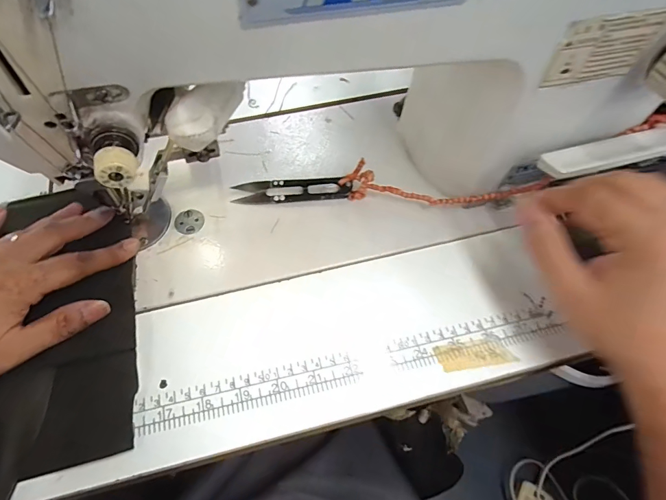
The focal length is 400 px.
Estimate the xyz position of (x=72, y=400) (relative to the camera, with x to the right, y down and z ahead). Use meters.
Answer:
(-0.169, 0.098, 0.244)

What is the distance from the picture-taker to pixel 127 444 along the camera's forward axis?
9.37 inches

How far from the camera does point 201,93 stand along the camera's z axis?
0.213 meters

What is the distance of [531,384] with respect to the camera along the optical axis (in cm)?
89.7

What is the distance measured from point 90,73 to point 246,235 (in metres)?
0.172

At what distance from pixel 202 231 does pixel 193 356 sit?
10.6cm

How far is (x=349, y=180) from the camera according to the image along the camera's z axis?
34.6 centimetres

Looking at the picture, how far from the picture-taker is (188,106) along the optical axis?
19.8 centimetres

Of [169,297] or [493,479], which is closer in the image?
[169,297]

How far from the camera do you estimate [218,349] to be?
0.274 metres

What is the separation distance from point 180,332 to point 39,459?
0.110 metres

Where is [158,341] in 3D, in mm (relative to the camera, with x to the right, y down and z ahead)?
(-125, 65, 274)

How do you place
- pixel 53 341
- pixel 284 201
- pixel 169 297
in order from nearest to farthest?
pixel 53 341
pixel 169 297
pixel 284 201

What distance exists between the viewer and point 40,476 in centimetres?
22.6

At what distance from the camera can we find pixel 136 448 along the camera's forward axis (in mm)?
238

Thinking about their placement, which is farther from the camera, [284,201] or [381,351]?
[284,201]

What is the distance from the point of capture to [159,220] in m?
0.323

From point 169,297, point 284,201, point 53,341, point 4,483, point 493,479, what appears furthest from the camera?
point 493,479

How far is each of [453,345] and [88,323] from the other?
10.09 inches

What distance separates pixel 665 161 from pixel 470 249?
0.663 ft

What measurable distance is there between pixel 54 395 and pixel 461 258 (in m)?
0.306

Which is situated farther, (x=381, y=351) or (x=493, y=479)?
(x=493, y=479)

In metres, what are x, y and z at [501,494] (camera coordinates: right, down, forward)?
(0.362, 0.534, 0.912)
